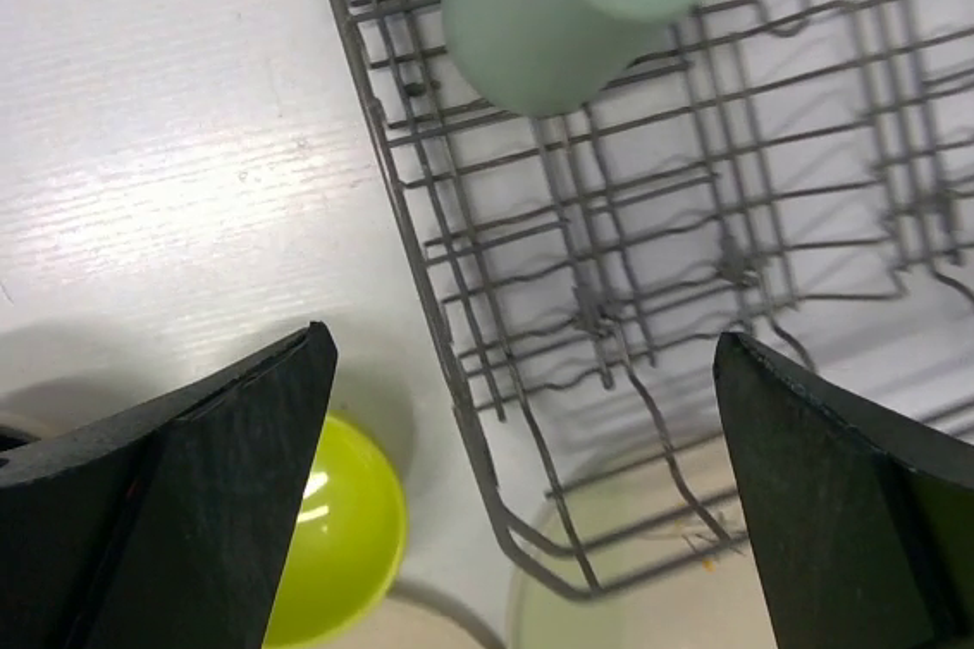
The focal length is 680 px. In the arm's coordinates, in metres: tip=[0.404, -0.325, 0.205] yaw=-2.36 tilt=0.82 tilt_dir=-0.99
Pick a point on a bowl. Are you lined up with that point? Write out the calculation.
Bowl: pixel (350, 525)
Spot straight below the gripper: (457, 267)
Offset right in the picture ≈ -0.051 m
Offset up in the picture ≈ -0.123 m
Picture right, in the arm's axes = (cos(yaw), sin(yaw)) = (cos(-2.36), sin(-2.36)) = (-0.710, -0.704)
Picture up, in the arm's axes = (-sin(yaw), cos(yaw)) = (0.704, -0.710)
Move = offset right × picture right + offset up × picture up = -0.051 × (-0.710, -0.704) + (-0.123) × (0.704, -0.710) = (-0.050, 0.123) m
New position = tip + move = (0.404, -0.325) + (-0.050, 0.123) = (0.354, -0.202) m
Length of the move = √((-0.050)² + 0.123²) = 0.133 m
Lined up (within 0.02 m)? 0.133 ≥ 0.02, so no
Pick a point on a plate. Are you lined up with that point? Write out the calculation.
Plate: pixel (701, 618)
Spot straight below the gripper: (457, 267)
Offset right in the picture ≈ 0.139 m
Offset up in the picture ≈ -0.202 m
Picture right, in the arm's axes = (cos(yaw), sin(yaw)) = (cos(-2.36), sin(-2.36)) = (-0.710, -0.704)
Picture up, in the arm's axes = (-sin(yaw), cos(yaw)) = (0.704, -0.710)
Move = offset right × picture right + offset up × picture up = 0.139 × (-0.710, -0.704) + (-0.202) × (0.704, -0.710) = (-0.241, 0.046) m
New position = tip + move = (0.404, -0.325) + (-0.241, 0.046) = (0.163, -0.279) m
Length of the move = √((-0.241)² + 0.046²) = 0.245 m
Lined up (within 0.02 m)? 0.245 ≥ 0.02, so no
